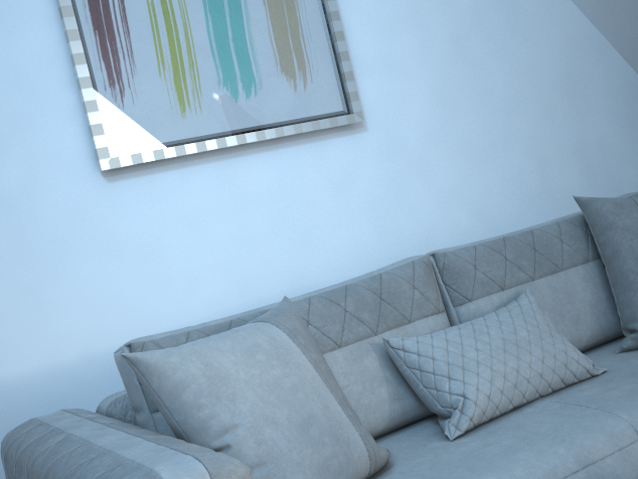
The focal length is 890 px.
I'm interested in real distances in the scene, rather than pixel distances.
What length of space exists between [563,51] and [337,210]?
132 cm

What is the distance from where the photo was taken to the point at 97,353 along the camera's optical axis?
2.68m

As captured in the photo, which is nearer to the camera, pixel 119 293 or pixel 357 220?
pixel 119 293

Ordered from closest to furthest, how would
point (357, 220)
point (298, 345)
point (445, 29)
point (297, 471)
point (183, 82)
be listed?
point (297, 471) → point (298, 345) → point (183, 82) → point (357, 220) → point (445, 29)

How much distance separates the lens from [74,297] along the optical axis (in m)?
2.66

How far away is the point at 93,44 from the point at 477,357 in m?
1.47

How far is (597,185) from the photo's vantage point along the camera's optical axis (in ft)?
12.4

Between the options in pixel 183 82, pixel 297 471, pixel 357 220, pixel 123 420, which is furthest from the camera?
pixel 357 220

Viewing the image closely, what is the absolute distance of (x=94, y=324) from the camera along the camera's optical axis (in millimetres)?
2684

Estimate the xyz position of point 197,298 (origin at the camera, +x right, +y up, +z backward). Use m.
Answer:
(-0.39, -0.19, -2.85)

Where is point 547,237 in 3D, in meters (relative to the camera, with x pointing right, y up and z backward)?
(0.71, 0.00, -2.77)

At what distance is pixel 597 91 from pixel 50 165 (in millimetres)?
2337

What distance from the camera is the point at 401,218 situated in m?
3.26

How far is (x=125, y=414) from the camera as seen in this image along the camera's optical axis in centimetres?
226

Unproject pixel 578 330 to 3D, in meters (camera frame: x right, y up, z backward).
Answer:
(0.78, -0.28, -2.68)

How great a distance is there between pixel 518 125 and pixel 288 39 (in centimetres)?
107

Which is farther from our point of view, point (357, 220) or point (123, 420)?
point (357, 220)

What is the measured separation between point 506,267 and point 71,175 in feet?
4.36

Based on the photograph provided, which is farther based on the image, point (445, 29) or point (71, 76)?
point (445, 29)

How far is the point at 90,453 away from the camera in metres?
1.76

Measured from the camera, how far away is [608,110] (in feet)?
12.6

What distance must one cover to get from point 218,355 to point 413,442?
61 cm

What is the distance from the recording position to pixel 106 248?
2.72 m
